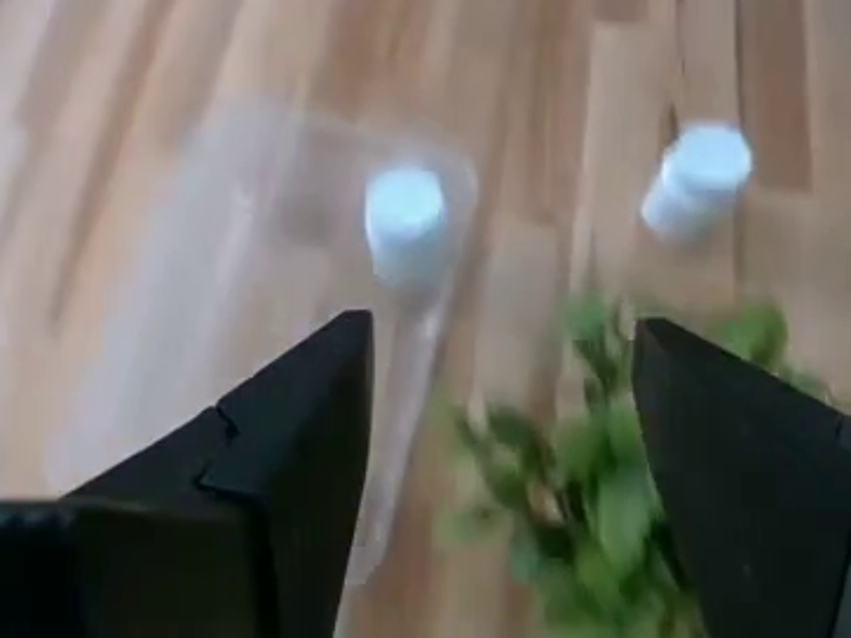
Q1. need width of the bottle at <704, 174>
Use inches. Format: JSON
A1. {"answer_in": 1.5}

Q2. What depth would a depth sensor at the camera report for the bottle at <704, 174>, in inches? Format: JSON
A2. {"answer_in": 14.3}

